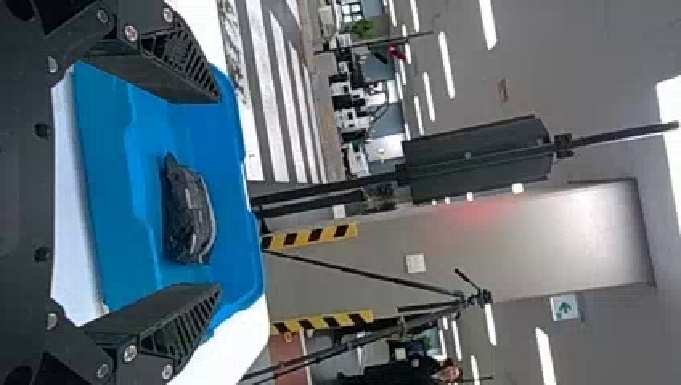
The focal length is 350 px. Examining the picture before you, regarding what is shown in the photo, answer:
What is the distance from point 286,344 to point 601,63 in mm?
3182

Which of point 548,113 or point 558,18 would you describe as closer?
point 558,18

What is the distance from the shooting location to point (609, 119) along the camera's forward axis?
2.50 meters

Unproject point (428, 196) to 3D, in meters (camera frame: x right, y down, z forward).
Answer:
(0.436, 0.029, 1.839)

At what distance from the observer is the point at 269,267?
8.362 ft

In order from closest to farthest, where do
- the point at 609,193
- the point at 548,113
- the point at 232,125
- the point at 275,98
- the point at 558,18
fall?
the point at 232,125
the point at 609,193
the point at 558,18
the point at 548,113
the point at 275,98

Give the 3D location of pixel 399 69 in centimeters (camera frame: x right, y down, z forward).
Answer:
(107.2, -242.2, 693.2)

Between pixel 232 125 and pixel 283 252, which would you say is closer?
pixel 232 125

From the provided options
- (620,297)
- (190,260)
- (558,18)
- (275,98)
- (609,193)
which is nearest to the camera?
(190,260)

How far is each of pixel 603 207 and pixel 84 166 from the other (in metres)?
2.83

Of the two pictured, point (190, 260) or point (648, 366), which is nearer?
point (190, 260)

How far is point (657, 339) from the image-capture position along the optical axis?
2327 millimetres

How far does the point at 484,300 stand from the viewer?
5.020 ft

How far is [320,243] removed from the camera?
100.48 inches

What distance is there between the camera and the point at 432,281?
2.44 m

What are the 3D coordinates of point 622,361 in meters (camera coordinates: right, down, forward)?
(2.158, 1.333, 2.695)

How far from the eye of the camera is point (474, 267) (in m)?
2.42

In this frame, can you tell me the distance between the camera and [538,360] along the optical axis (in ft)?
13.41

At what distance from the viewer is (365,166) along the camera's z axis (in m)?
6.98

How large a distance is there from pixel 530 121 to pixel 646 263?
147.9 centimetres

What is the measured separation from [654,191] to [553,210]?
57.6 cm

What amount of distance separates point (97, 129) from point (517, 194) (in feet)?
8.48

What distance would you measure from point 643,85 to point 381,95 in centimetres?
514.5
